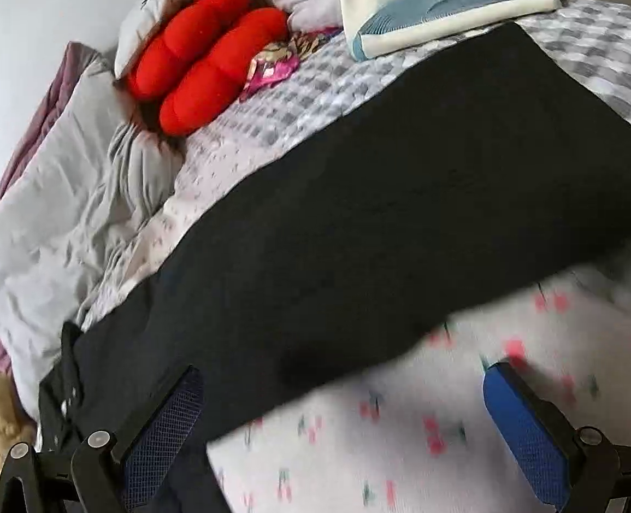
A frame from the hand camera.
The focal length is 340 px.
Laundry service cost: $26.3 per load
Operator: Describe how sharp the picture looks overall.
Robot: Somewhat soft and blurry.
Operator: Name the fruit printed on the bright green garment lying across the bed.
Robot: The garment is black and looks plain, with no fruit print visible.
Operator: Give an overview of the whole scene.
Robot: A black garment is spread diagonally across a bed covered with a cherry-print sheet and grey-and-white checked fabric. A puffy red item, a grey pillow or bedding and other fabrics lie toward the top and left. Two gripper fingers with blue pads reach in from the bottom corners.
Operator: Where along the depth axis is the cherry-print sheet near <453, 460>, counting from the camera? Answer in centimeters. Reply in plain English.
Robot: The distance between the lens and the cherry-print sheet near <453, 460> is 9.4 centimeters.
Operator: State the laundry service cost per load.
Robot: $26.3
